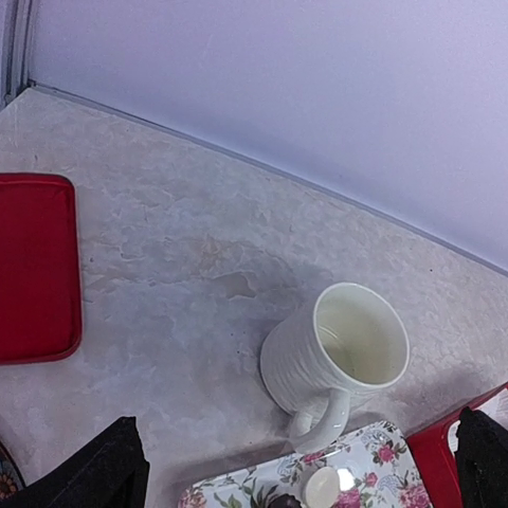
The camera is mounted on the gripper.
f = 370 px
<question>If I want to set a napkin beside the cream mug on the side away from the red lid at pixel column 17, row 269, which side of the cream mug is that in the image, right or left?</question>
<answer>Right.</answer>
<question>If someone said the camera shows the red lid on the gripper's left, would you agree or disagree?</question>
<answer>Agree.</answer>
